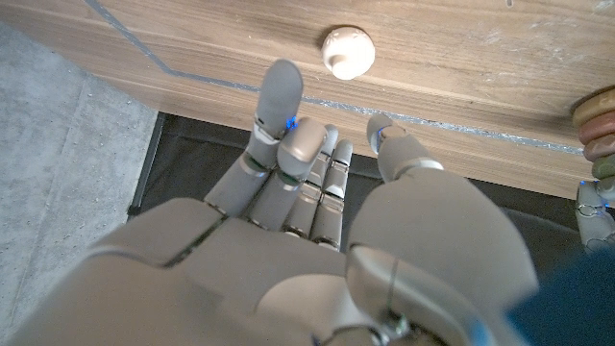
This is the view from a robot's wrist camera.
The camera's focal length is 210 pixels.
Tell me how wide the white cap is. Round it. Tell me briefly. It's about 5 cm across.
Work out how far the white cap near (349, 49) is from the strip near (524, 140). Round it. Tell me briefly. Roughly 31 cm.
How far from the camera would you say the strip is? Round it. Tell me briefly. Depth: 31 cm.
